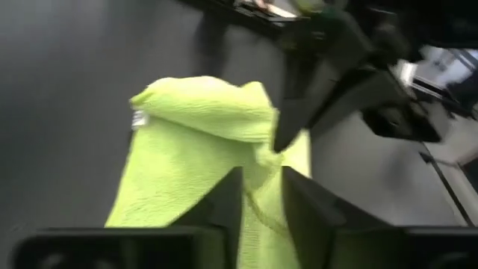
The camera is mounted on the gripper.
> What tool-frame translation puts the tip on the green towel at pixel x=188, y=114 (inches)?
2.1 inches left, then 0.2 inches up, then 3.8 inches forward
